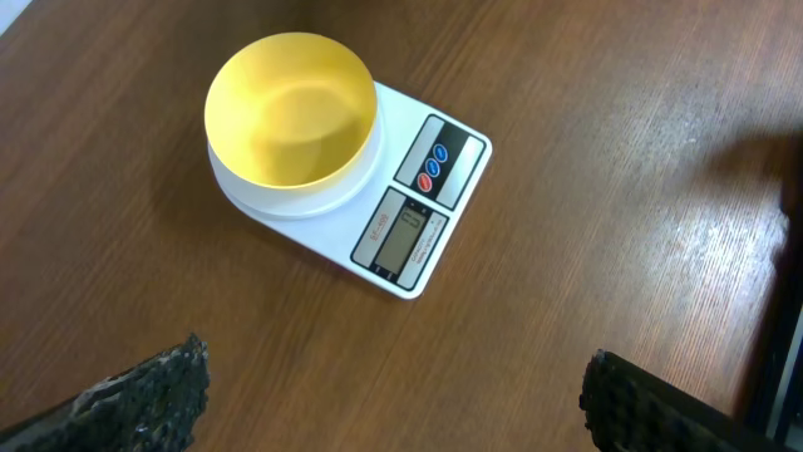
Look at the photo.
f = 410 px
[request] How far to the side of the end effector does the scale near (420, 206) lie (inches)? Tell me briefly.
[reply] 0.6 inches to the right or so.
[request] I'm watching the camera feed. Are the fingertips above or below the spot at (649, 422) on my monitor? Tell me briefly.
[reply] The fingertips appear above the spot at (649, 422) in the image.
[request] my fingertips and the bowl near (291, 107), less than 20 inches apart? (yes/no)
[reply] yes
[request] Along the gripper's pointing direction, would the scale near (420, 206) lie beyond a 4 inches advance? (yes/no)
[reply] yes
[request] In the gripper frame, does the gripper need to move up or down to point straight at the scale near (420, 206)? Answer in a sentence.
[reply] Go down.
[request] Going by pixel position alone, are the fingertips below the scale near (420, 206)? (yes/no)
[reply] Yes.
